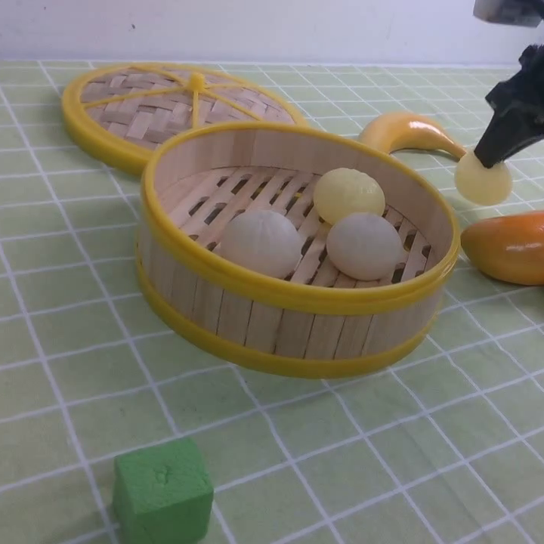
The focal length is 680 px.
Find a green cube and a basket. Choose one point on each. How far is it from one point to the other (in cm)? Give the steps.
Green cube: pixel (164, 488), depth ≈ 29.8 cm
Basket: pixel (315, 323), depth ≈ 39.7 cm
Offset across the image ≈ 8.8 cm
Depth offset = 39.7 - 29.8 = 9.9 cm
Straight-line distance = sqrt(offset across the image^2 + depth offset^2) = sqrt(8.8^2 + 9.9^2) = 13.2 cm
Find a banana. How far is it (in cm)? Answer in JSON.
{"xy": [400, 129], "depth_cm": 69.5}
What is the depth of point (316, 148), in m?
0.546
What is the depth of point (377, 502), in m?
0.364
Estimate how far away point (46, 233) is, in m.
0.470
